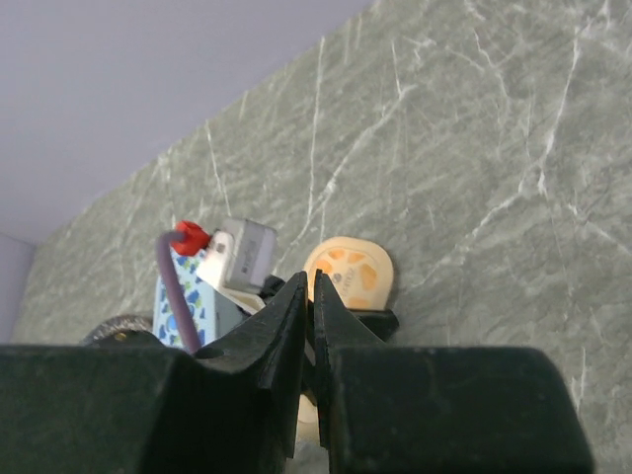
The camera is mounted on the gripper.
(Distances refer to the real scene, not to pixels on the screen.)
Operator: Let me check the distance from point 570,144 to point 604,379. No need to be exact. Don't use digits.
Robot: one hundred eighty-six millimetres
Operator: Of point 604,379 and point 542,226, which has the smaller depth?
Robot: point 604,379
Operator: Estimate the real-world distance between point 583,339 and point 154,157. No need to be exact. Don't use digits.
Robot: seven hundred eight millimetres
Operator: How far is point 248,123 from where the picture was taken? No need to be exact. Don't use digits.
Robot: five hundred ninety-six millimetres
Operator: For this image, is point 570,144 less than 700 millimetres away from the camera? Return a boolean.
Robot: true
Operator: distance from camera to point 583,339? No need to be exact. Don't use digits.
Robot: two hundred sixty-six millimetres
